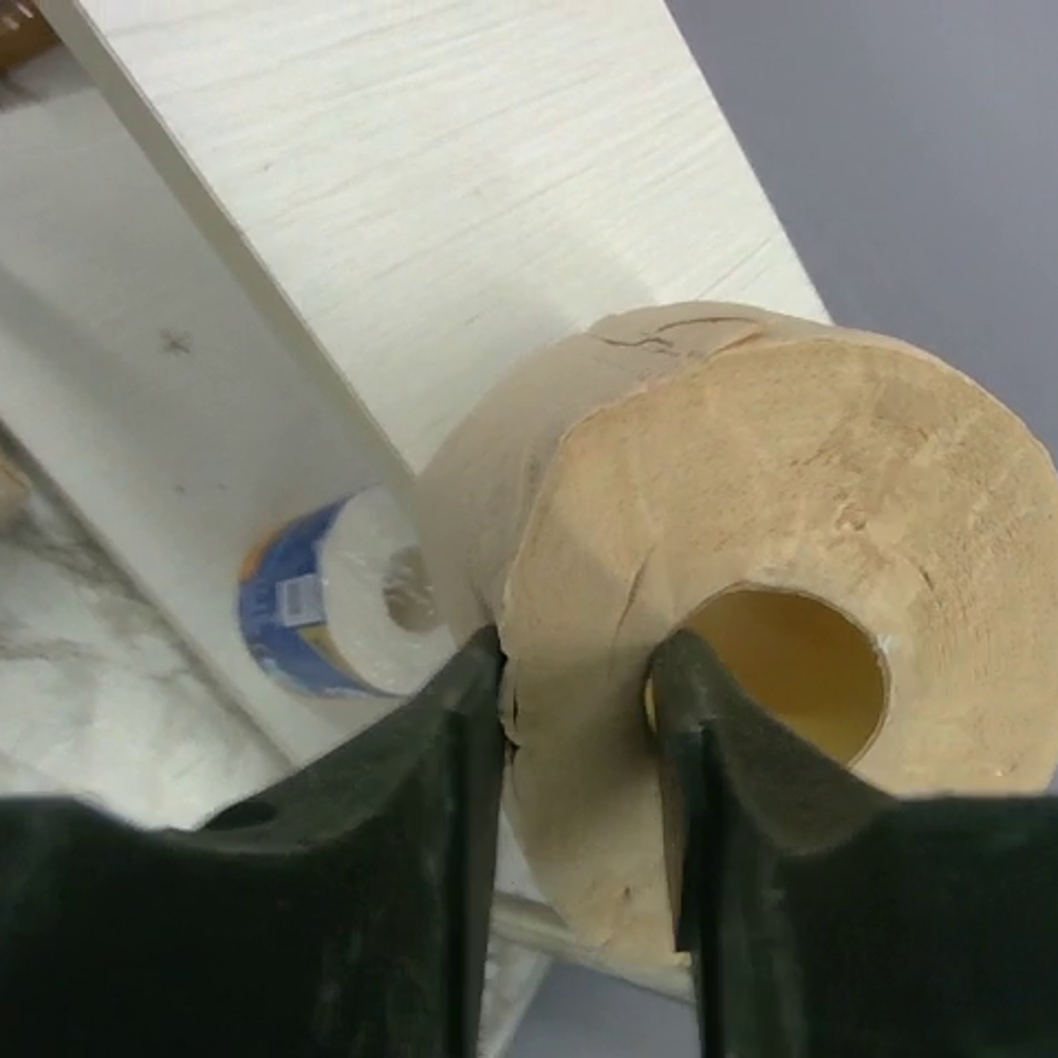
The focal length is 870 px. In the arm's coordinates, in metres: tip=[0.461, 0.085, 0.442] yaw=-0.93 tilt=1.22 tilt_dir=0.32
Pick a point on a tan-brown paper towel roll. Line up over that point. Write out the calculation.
Tan-brown paper towel roll: pixel (679, 457)
Where the gripper would land: (89, 703)
Offset right in the picture: about -0.005 m (measured in the arm's xy plane; from this camera angle, the point appears right of the landing spot)
Offset up in the picture: about 0.024 m
Picture right, in the arm's axes = (cos(yaw), sin(yaw)) = (cos(-0.93), sin(-0.93)) = (0.598, -0.802)
Picture up, in the arm's axes = (-sin(yaw), cos(yaw)) = (0.802, 0.598)
Move = offset right * picture right + offset up * picture up = -0.005 * (0.598, -0.802) + 0.024 * (0.802, 0.598) = (0.016, 0.018) m
Target = tip + move = (0.461, 0.085) + (0.016, 0.018) = (0.477, 0.103) m
Distance to move = sqrt(0.016^2 + 0.018^2) = 0.024 m
Lined up before the move (within 0.02 m)? 0.024 >= 0.02, so no
